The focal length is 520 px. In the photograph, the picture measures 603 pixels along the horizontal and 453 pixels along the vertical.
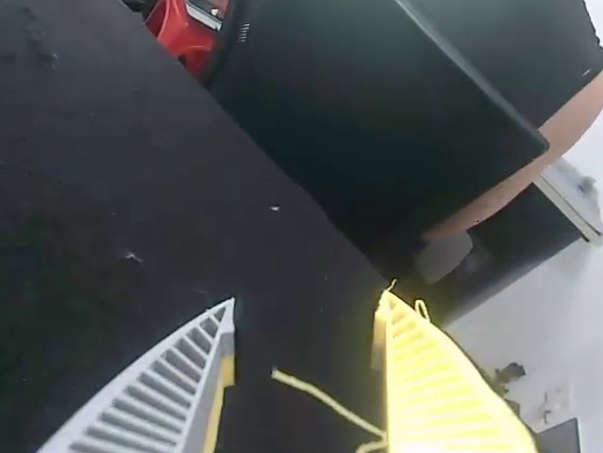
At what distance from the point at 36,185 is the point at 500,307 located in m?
1.972

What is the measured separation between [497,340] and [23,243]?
194.6 centimetres

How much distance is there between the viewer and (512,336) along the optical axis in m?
1.918

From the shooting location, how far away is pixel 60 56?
399mm

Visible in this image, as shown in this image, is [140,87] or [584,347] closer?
[140,87]

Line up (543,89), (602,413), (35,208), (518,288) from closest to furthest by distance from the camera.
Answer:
(35,208), (543,89), (602,413), (518,288)

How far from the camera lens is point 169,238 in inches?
13.55

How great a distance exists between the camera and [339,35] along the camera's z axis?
605 millimetres

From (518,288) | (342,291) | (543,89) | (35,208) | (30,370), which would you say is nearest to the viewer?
(30,370)

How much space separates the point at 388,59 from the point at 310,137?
15.2 cm

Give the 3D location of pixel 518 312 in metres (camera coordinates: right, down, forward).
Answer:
(0.807, 0.318, 1.944)

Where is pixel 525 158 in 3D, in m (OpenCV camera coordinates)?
(0.267, -0.081, 0.626)

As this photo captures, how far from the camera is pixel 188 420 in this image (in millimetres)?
90

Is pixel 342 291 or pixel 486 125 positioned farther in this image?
pixel 486 125

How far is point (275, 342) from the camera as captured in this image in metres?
0.341

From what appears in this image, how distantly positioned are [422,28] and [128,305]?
433mm

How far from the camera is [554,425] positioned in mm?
1596

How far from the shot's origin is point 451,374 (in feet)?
0.330

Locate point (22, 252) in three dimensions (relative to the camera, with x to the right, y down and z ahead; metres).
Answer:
(-0.145, 0.013, 0.271)

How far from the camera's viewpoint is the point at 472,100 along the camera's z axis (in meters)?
0.591

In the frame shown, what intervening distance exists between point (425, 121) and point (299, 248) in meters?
0.287

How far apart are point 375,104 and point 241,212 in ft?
0.974

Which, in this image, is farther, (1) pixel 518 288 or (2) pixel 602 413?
(1) pixel 518 288
